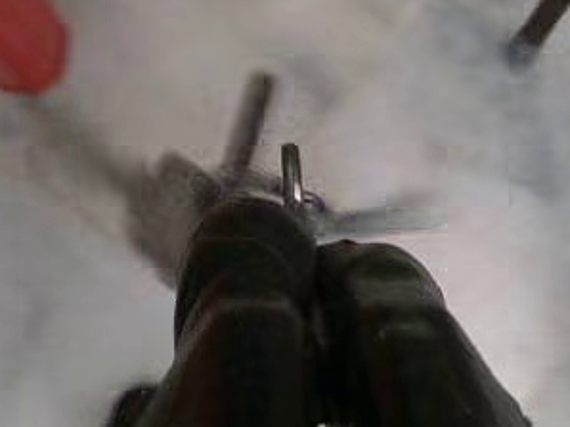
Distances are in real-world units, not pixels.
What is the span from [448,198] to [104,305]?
0.30 metres

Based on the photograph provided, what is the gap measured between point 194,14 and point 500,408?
0.63m

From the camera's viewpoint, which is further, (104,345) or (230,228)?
(104,345)

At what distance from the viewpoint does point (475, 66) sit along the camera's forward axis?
0.67 metres

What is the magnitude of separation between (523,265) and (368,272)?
609mm

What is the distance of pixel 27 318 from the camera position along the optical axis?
0.63 meters

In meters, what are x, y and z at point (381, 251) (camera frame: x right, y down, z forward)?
(0.011, 0.004, 0.090)

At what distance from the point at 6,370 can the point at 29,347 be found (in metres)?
0.03

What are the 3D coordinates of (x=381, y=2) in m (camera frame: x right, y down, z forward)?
(0.081, -0.182, 0.671)

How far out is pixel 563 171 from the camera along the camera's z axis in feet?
2.19

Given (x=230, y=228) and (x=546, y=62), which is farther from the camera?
(x=546, y=62)

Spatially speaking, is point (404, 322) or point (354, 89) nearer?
point (404, 322)

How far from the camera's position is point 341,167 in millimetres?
660

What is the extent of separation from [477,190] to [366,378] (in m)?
0.62

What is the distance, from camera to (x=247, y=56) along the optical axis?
2.173ft

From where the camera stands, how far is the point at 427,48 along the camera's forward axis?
0.67 meters

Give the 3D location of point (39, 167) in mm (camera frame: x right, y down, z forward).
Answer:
(-209, -39, 642)

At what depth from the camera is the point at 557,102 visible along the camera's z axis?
0.67 m

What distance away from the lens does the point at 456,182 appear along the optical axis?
26.12 inches

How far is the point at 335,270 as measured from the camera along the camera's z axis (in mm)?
86
